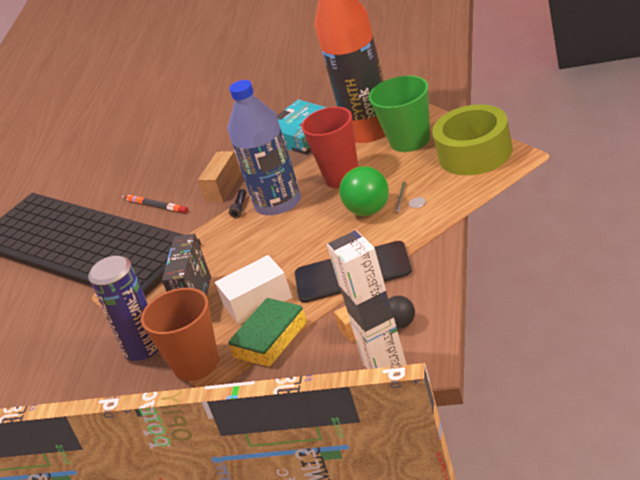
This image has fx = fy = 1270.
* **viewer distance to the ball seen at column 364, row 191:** 1.67 m
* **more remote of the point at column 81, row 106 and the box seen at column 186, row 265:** the point at column 81, row 106
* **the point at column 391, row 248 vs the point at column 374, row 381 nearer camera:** the point at column 374, row 381
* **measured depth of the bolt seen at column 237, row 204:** 1.79 m
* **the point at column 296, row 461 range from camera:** 1.22 m
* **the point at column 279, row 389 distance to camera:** 1.17 m
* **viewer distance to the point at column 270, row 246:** 1.72 m
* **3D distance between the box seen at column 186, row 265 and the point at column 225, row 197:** 0.26 m
